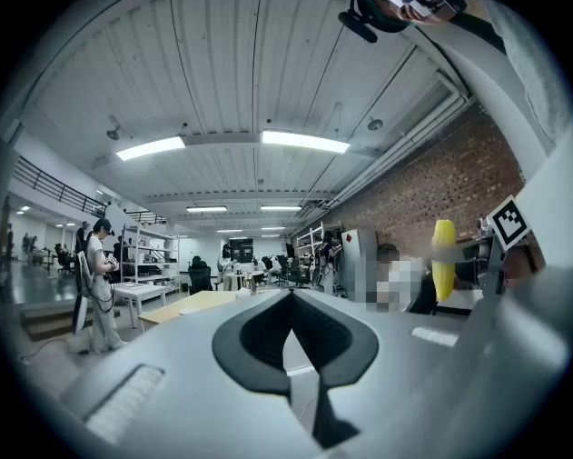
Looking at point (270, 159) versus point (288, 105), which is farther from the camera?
point (270, 159)

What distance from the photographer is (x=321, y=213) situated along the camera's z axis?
16.444 feet

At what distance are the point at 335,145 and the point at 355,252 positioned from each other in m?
1.946

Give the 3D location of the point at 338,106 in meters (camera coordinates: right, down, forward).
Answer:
(0.654, -1.554, 1.300)

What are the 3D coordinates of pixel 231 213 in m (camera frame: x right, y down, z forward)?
(-2.060, -0.597, 4.869)

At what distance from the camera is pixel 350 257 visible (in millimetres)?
2664

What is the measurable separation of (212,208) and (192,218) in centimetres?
192.2

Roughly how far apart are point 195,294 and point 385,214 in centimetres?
333.6

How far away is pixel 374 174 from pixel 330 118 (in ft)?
4.560

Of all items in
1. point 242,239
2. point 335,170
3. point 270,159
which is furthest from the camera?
point 242,239

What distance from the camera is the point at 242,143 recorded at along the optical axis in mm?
1629

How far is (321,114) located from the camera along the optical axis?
1.431m

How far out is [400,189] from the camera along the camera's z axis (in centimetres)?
195.2

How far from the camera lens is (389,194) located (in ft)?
7.277

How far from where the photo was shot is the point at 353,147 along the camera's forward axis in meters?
1.966

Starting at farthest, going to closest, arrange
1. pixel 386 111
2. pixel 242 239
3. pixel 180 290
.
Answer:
pixel 242 239 → pixel 180 290 → pixel 386 111

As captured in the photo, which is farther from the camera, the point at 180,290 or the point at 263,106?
the point at 180,290

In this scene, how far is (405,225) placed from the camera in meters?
1.937

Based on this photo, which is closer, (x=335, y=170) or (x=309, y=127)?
(x=309, y=127)

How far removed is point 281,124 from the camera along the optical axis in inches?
62.90

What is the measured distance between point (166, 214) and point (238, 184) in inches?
129.05

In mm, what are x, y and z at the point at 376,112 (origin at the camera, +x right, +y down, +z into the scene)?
(1235, -1602, 1294)

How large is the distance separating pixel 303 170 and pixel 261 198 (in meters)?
1.362
